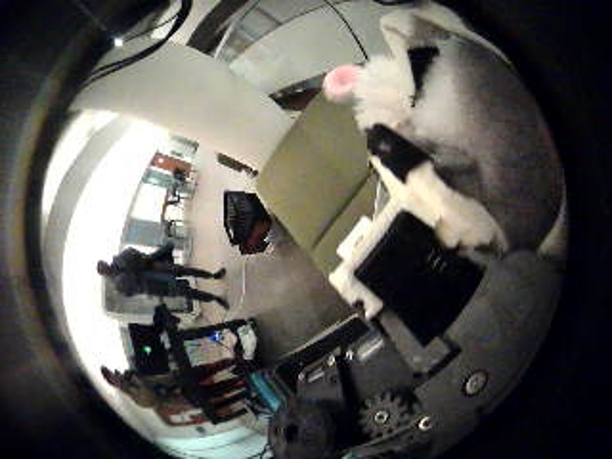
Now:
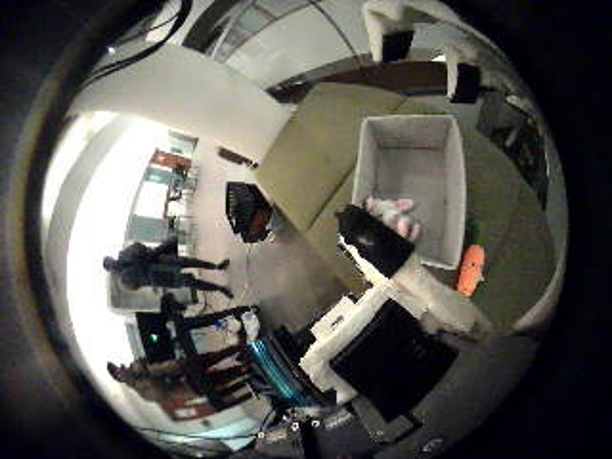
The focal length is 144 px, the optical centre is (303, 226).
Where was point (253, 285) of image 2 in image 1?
[250, 300]
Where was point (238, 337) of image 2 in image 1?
[234, 352]
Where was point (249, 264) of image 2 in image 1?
[247, 278]
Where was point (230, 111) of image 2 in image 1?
[229, 116]
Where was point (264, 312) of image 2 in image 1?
[262, 327]
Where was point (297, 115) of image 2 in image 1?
[300, 121]
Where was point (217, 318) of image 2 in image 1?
[212, 330]
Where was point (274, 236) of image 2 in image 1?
[273, 248]
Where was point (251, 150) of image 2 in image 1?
[251, 157]
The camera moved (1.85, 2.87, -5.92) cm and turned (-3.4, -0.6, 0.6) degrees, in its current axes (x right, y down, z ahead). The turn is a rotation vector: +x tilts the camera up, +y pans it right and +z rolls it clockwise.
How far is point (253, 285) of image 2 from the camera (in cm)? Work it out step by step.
Same point in image 1: (250, 300)
Lens distortion: too large to triangulate
Depth ≈ 149.1 cm
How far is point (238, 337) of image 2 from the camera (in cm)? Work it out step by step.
Same point in image 1: (234, 352)
Lens distortion: too large to triangulate
Depth ≈ 101.9 cm
